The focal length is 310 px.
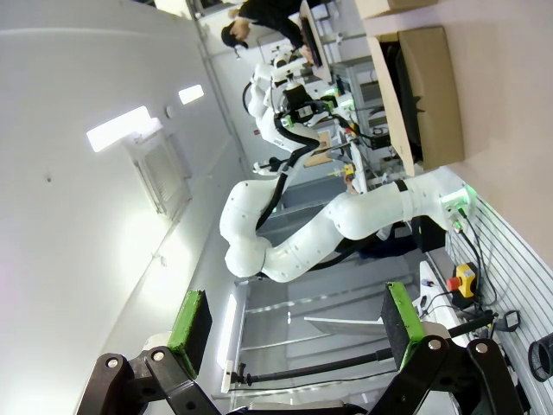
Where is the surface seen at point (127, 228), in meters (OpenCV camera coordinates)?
(-1.165, 0.109, 2.288)

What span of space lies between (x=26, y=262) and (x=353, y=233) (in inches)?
64.49

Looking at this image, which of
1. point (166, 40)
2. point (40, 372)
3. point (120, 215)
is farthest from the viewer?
point (166, 40)

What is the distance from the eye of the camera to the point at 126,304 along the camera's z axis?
2029 millimetres

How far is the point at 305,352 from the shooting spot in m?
3.364

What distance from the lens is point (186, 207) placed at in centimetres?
334.1

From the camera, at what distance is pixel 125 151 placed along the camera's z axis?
2472 mm

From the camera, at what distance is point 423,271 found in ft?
3.508

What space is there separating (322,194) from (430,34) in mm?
5119

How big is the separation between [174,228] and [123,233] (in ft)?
2.600

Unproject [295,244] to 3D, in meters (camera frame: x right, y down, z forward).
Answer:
(0.053, 0.082, 0.872)

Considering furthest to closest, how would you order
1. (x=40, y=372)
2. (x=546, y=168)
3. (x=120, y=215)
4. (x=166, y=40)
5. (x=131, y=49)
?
(x=166, y=40) → (x=131, y=49) → (x=120, y=215) → (x=40, y=372) → (x=546, y=168)

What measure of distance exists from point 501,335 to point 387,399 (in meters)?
0.859

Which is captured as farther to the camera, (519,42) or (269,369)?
(269,369)

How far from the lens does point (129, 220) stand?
2.339 metres

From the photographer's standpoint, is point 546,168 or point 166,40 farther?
point 166,40

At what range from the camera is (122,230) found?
2221 mm

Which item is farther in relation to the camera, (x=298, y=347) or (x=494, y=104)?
(x=298, y=347)

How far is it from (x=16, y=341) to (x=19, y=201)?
75.9 cm

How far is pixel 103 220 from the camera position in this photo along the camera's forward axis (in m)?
2.028

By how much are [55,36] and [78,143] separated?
3.001 ft

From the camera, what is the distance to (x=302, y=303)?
3942 mm

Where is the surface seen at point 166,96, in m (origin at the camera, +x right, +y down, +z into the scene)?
(-1.318, -1.423, 3.456)
